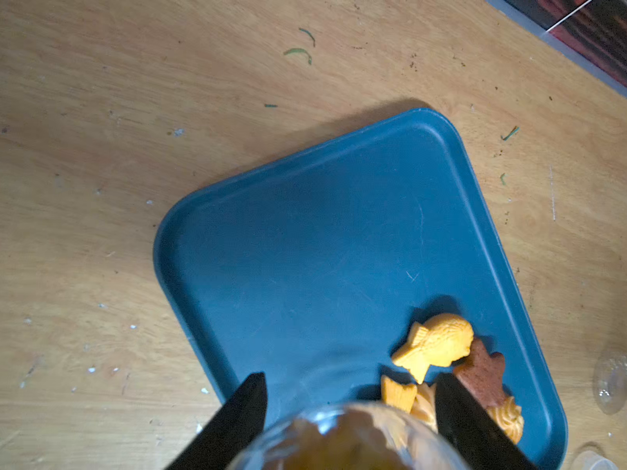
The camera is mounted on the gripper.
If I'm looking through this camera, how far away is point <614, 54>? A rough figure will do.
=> about 27 cm
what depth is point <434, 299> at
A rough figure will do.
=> about 20 cm
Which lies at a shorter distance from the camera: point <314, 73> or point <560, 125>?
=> point <314, 73>
